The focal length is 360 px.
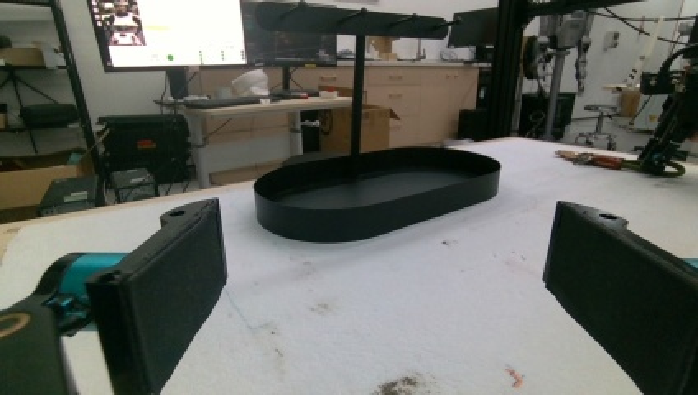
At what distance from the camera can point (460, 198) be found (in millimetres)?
360

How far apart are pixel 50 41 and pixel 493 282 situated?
10.373 feet

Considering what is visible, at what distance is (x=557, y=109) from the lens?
364.5 centimetres

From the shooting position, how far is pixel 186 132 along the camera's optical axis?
252.6cm

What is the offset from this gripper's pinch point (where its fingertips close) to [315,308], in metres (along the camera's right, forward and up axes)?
(-0.030, 0.105, -0.060)

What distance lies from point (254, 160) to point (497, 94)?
1.302m

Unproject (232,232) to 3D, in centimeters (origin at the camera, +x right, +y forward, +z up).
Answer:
(-10.4, 31.9, -3.2)

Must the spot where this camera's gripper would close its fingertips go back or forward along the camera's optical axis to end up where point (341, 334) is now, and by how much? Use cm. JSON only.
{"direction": "forward", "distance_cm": 8.3}

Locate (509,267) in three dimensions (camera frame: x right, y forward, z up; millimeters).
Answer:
(116, 259, -51)

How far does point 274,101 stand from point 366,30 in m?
1.310

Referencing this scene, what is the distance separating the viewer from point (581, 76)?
3.303 meters

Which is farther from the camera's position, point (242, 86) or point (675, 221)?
point (242, 86)

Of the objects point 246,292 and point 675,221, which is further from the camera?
point 675,221

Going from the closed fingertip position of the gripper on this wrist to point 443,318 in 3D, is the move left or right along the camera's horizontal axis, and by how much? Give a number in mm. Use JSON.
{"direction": "right", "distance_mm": 45}

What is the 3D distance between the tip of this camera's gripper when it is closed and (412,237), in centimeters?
19.9

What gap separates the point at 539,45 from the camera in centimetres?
322.5

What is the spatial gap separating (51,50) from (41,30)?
0.165 meters

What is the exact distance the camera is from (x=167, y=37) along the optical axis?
1.486 m

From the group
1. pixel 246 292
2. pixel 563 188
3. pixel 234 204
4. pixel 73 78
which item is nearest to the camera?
pixel 246 292

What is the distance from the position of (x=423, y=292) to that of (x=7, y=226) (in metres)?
0.401

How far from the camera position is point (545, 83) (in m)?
3.528

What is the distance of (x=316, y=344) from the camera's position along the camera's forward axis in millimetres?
190

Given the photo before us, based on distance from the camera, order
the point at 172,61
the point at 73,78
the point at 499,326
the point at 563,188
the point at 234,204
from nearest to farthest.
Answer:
the point at 499,326
the point at 234,204
the point at 563,188
the point at 172,61
the point at 73,78

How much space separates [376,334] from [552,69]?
13.141 ft

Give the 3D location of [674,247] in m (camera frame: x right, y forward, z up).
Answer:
(0.262, 0.286, -0.041)

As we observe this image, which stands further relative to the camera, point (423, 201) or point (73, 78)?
point (73, 78)

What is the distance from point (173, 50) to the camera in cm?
151.6
